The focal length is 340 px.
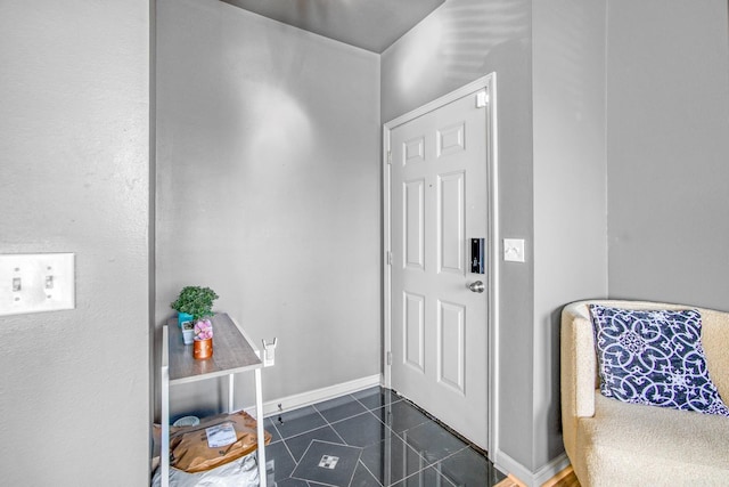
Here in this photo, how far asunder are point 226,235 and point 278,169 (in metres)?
0.58

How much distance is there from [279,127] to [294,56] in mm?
534

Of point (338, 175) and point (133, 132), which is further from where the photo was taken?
point (338, 175)

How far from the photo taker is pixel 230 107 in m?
2.21

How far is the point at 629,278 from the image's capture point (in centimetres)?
193

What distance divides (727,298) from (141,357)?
2384 millimetres

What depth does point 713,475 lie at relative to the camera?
3.74 feet

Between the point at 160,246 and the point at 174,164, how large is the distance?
499 mm

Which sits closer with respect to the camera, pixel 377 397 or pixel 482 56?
pixel 482 56

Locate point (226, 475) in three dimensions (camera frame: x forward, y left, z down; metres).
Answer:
(1.34, 0.55, 0.91)

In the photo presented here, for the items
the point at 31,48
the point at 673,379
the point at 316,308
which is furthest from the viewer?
the point at 316,308

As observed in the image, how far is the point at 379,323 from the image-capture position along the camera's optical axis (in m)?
2.82

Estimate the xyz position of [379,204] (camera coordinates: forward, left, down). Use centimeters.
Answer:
(281, -13, -32)

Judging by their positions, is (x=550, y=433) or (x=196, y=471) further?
(x=550, y=433)

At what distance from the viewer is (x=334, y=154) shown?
260cm

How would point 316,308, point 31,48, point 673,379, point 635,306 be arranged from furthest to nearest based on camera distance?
1. point 316,308
2. point 635,306
3. point 673,379
4. point 31,48

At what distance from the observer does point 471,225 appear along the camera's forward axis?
2000mm

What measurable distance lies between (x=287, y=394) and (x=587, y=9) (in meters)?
3.02

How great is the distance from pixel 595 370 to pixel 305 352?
5.80 feet

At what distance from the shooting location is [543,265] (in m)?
1.70

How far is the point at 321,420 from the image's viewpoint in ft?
7.44

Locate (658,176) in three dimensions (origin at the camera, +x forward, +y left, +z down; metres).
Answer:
(1.82, -1.57, -0.36)

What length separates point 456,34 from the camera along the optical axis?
2104 mm
